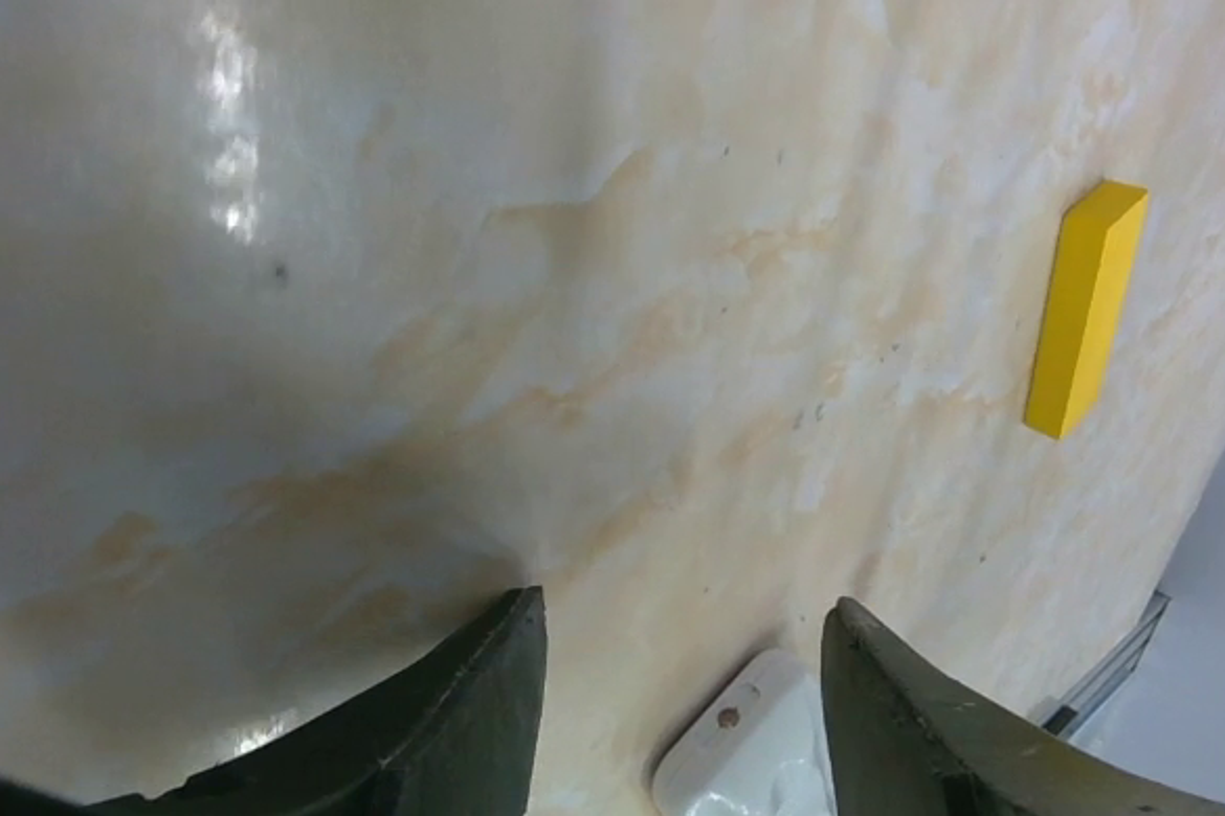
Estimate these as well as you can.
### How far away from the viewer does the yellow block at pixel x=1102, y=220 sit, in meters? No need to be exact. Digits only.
0.24

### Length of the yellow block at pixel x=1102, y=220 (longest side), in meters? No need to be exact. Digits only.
0.08

